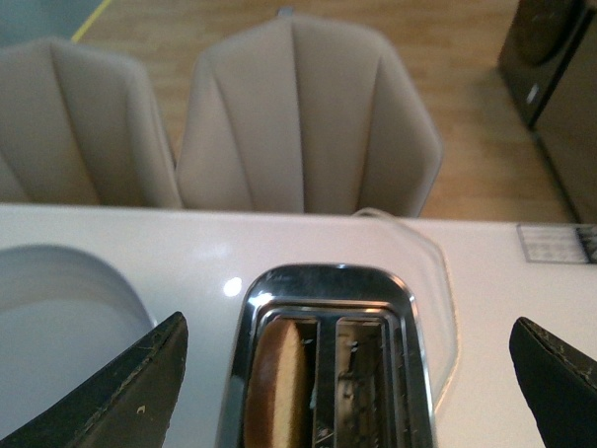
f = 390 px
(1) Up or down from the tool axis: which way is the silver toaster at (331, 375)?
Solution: Down
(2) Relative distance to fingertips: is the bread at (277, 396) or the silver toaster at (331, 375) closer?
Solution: The bread
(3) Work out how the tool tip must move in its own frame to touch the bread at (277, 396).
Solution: 3.3 cm left, 14.7 cm down and 9.5 cm forward
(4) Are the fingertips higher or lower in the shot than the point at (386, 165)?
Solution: Lower
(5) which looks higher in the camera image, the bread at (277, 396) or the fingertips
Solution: The fingertips
